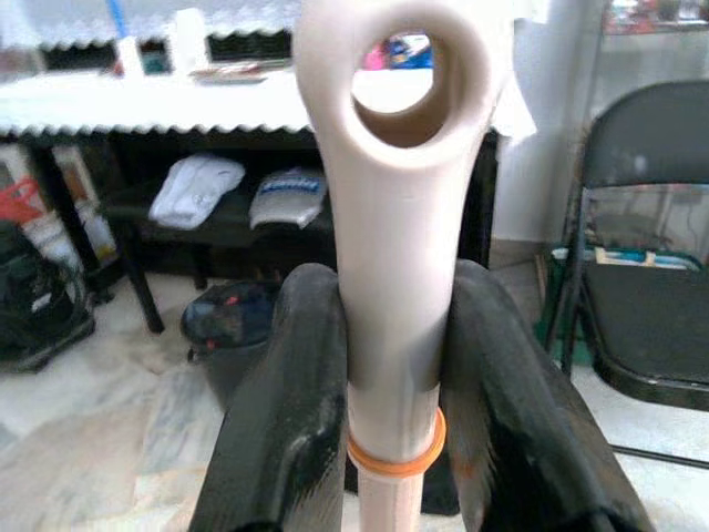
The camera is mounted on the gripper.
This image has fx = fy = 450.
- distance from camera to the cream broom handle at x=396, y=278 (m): 0.074
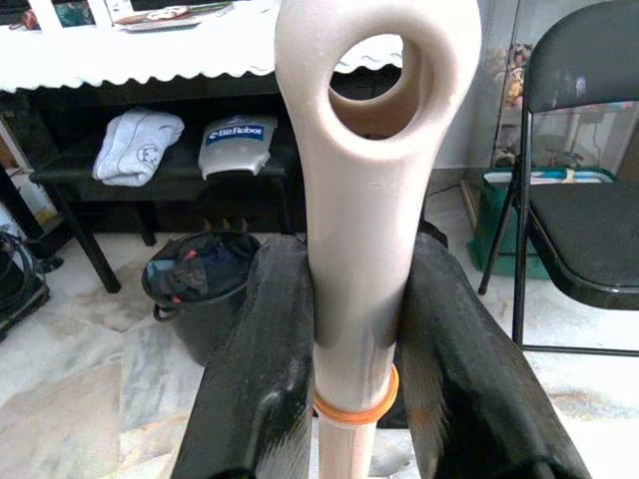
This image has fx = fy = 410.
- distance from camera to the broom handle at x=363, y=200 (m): 0.066
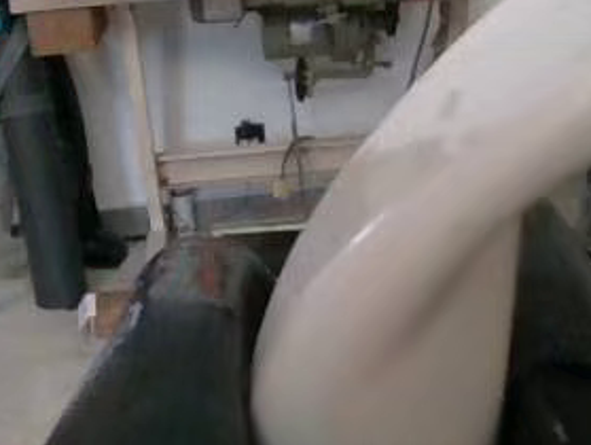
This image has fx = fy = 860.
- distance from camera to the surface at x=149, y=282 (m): 0.079
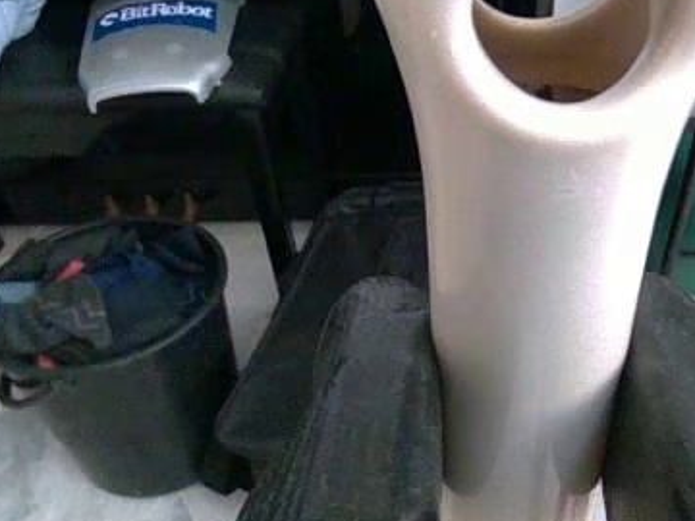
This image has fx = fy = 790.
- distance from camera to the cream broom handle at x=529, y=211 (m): 0.063
